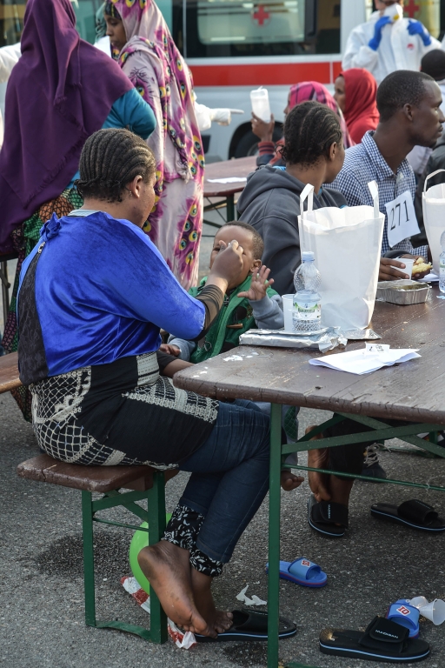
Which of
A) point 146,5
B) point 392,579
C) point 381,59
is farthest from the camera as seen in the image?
point 381,59

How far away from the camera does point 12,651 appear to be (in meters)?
2.43

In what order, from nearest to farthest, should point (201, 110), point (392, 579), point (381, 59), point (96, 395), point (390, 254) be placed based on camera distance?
point (96, 395) → point (392, 579) → point (390, 254) → point (201, 110) → point (381, 59)

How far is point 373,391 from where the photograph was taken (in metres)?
2.06

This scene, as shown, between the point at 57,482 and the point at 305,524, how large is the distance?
1183 millimetres

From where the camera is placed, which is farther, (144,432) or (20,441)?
(20,441)

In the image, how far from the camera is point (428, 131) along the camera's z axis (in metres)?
3.88

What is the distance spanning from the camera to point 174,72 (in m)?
4.46

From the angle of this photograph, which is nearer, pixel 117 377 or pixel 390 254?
pixel 117 377

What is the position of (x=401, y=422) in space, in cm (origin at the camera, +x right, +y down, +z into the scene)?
(61, 30, 301)

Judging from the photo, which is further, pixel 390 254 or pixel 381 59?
pixel 381 59

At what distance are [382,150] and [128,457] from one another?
212 cm

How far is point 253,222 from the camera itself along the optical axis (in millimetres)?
3213

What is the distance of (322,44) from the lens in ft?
32.4

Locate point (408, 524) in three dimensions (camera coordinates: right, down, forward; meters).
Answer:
(0.67, 0.68, 3.15)

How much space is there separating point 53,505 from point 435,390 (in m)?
1.81

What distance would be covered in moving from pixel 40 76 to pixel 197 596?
7.49 feet

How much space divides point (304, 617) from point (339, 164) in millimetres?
1653

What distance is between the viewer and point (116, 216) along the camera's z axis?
2.39 meters

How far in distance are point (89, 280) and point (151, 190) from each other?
1.23 ft

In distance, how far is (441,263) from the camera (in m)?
3.05

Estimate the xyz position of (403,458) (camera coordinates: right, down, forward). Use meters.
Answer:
(0.78, 0.54, 3.77)

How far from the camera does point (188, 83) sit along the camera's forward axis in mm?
4586
